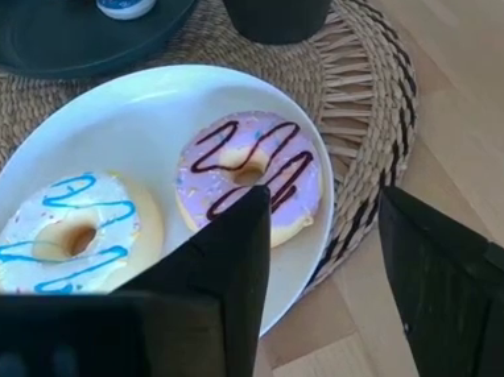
If the gripper is at the image centre, which way, left or right, must it move in the image to reach the black plate @ (x=48, y=37)?
left
Where should a robot be, left or right of the black plate @ (x=48, y=37), to pull it away from the side edge of the picture it's nearest?
right
